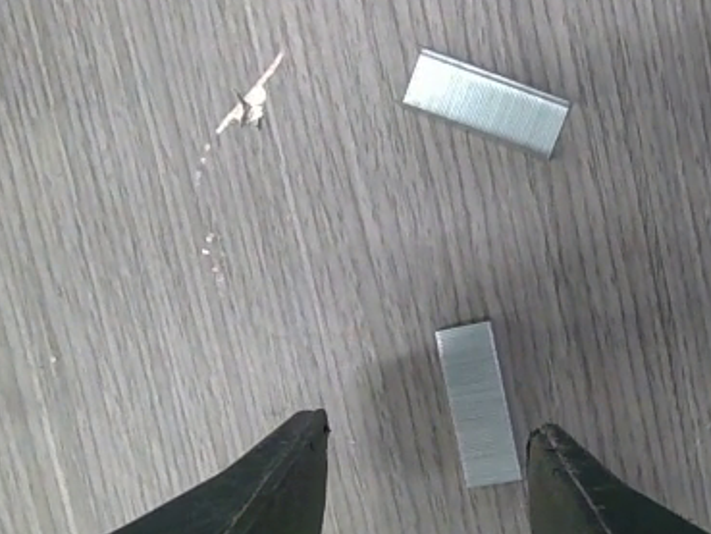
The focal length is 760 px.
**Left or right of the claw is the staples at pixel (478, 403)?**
right

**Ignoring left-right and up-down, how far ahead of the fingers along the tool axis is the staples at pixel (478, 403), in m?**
0.015

